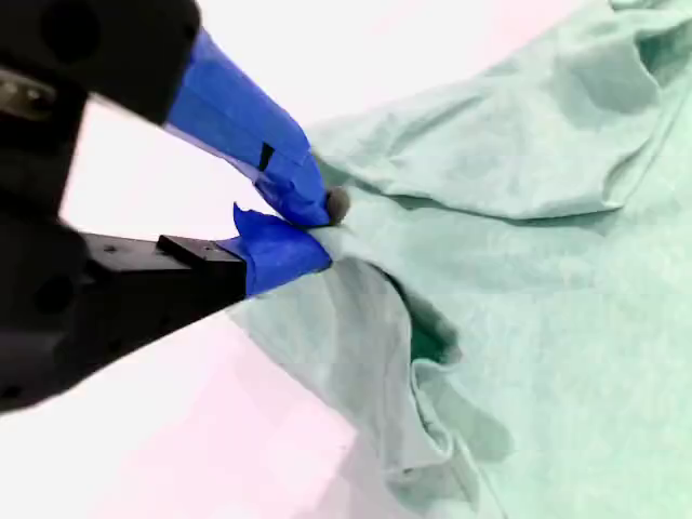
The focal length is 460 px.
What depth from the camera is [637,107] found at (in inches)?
5.92

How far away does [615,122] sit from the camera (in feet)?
0.496
